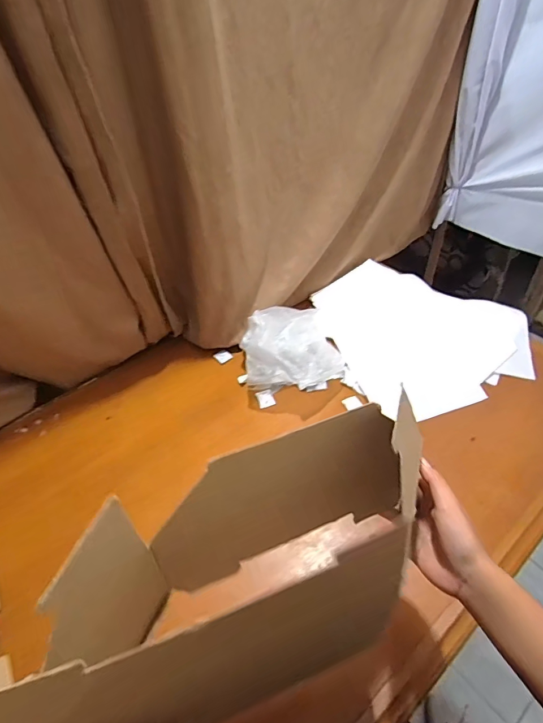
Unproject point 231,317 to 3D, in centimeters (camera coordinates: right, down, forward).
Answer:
(-8.2, -9.2, 88.0)

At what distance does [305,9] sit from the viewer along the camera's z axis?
686 millimetres

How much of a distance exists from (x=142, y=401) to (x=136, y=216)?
0.377 meters

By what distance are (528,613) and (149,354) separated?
0.831m

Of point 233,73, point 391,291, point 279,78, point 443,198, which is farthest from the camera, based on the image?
point 443,198

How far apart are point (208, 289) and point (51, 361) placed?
325 mm

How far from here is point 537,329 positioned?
1650 mm

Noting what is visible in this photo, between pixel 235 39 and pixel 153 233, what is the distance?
1.111 ft

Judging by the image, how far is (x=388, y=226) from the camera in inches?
43.52

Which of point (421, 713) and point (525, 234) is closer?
point (421, 713)

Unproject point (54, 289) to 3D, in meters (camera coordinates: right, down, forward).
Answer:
(-0.364, -0.123, 0.734)

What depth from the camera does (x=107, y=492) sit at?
0.754m

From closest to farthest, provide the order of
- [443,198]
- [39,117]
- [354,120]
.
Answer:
[39,117]
[354,120]
[443,198]

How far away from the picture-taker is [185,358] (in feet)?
3.149

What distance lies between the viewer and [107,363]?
0.909 metres

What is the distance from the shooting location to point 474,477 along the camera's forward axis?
0.698 metres

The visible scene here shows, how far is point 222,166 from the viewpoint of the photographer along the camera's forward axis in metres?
0.688

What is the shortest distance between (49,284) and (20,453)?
1.055 ft

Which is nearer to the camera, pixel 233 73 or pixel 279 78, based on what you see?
pixel 233 73

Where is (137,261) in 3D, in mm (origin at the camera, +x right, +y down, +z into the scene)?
(-234, -177, 759)

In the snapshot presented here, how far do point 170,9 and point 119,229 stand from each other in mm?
309

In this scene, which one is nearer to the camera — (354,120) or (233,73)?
(233,73)

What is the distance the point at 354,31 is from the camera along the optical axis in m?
0.750
